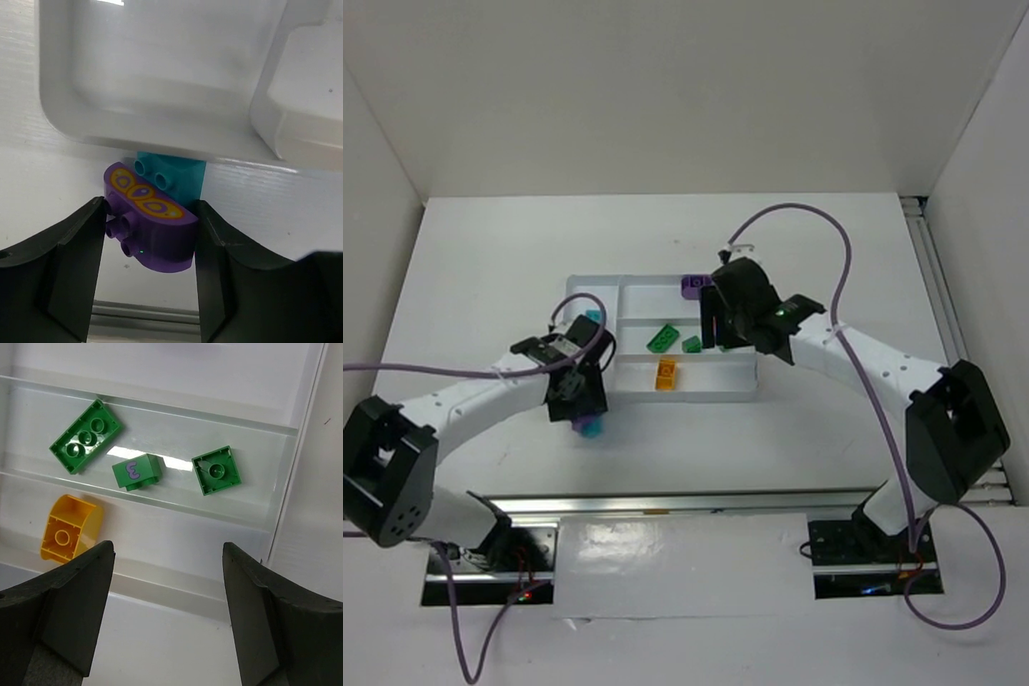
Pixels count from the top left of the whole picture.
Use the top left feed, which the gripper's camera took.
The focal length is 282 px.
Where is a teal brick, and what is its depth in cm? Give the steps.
Position in the image: (168, 174)
Edges: (139, 175), (202, 185)
Span in the image = sqrt((202 - 139)^2 + (185 - 175)^2) = 64 px
Physical span: about 3.2 cm
Distance = focal length * physical span / span in the image = 282 * 3.2 / 64 = 14.1 cm
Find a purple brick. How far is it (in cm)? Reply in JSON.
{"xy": [156, 239], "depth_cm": 11.6}
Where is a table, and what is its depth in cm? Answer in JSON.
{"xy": [1, 164], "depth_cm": 17.2}
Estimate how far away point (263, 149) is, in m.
0.136
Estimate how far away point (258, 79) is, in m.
0.146
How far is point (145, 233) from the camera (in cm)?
11.9
